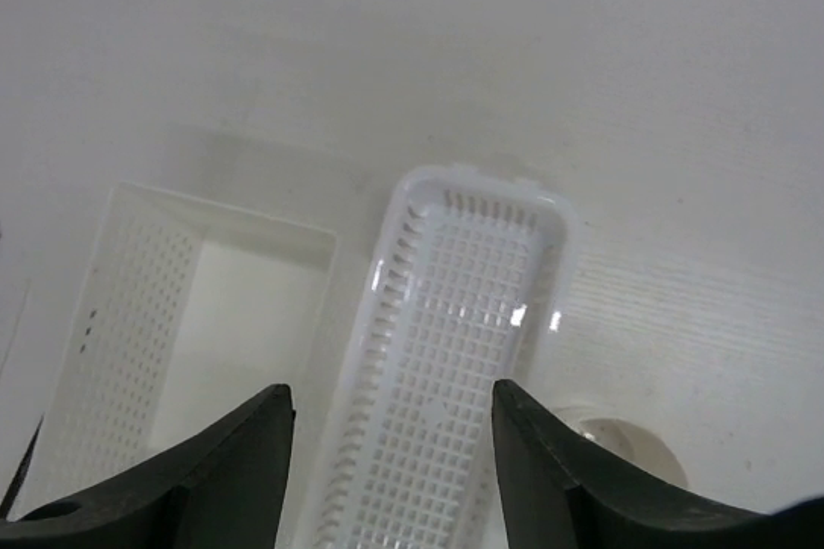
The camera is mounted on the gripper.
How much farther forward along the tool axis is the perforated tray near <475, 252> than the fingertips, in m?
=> 0.181
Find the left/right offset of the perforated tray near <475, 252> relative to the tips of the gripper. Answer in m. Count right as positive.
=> 0.044
